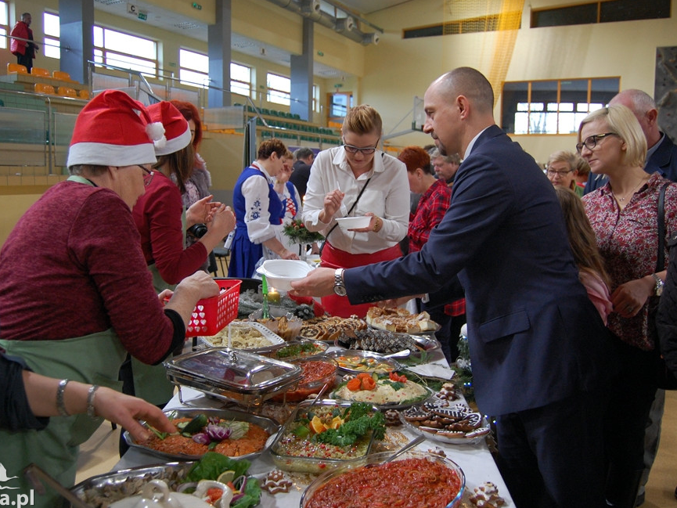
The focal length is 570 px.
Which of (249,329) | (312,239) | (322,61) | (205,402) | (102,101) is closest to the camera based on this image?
(102,101)

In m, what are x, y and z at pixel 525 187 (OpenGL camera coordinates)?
(0.51, 0.18, -1.57)

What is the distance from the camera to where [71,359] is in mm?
1228

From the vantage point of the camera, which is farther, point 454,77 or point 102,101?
point 454,77

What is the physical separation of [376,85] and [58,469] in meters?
18.2

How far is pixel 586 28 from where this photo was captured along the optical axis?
14.7 meters

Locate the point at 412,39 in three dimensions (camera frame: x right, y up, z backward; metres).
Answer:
(2.23, 6.51, -17.43)

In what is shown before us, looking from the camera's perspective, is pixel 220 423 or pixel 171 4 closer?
pixel 220 423

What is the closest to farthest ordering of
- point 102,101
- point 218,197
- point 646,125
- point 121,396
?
point 121,396 < point 102,101 < point 646,125 < point 218,197

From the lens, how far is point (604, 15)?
47.8ft

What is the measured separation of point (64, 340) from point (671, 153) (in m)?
2.53

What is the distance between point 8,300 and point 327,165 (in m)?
2.06

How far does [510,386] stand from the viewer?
5.06 ft

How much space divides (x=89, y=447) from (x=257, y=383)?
78.6 inches

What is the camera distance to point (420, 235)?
149 inches

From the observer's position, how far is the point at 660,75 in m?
14.1

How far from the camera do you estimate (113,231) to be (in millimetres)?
1216

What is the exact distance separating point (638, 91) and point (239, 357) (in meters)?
2.32

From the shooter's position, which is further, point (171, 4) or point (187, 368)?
point (171, 4)

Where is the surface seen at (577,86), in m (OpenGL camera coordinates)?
(6.25, 4.39, -15.16)

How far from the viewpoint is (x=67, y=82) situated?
937 centimetres

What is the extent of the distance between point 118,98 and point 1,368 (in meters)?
0.73

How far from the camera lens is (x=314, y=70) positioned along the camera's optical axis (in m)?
18.2
